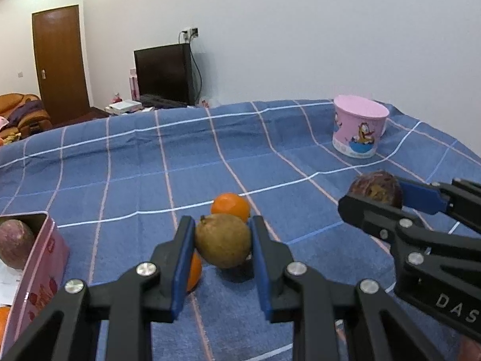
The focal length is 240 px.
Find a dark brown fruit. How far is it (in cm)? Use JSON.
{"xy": [223, 239], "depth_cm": 10.3}
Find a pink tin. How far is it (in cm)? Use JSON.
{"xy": [359, 117], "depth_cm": 32.9}
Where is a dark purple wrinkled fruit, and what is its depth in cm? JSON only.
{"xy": [379, 185], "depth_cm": 12.9}
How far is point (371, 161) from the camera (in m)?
0.35
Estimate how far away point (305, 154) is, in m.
0.38
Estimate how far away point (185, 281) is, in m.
0.08
